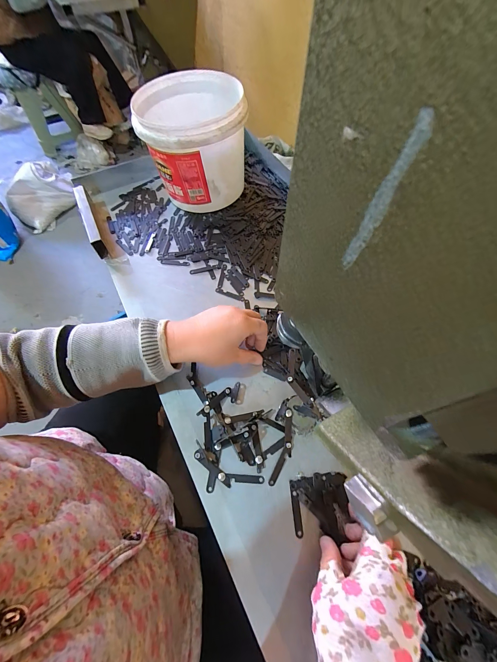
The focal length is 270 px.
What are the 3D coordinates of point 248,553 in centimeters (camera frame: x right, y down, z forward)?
(0.0, 23.5, 27.9)

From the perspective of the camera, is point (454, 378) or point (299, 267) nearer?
point (454, 378)

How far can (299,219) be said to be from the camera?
92mm

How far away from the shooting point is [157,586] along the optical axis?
9.78 inches

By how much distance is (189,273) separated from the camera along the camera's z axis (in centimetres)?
45.6

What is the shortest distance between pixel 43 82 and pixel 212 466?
2.597 meters

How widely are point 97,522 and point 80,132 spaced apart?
2687mm

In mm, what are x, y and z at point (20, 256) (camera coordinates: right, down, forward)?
(-1308, -429, 1523)

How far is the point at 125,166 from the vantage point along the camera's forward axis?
57.4 cm

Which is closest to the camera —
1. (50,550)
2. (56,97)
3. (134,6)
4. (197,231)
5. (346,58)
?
(346,58)

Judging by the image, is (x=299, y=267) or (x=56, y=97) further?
(x=56, y=97)

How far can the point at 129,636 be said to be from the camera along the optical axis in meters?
0.195

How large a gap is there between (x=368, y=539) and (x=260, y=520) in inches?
4.53

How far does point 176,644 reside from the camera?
23.9cm

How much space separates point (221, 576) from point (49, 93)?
2.763m

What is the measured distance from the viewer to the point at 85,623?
7.10 inches

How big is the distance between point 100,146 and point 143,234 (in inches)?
79.57

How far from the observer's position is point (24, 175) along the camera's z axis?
1.615 m

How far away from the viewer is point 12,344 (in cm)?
28.8

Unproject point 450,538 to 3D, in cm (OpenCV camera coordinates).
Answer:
(7.0, 7.2, 9.2)

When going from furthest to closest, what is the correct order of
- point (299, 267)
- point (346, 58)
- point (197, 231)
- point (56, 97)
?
point (56, 97)
point (197, 231)
point (299, 267)
point (346, 58)

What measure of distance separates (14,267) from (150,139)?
5.429 feet

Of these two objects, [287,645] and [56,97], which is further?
[56,97]
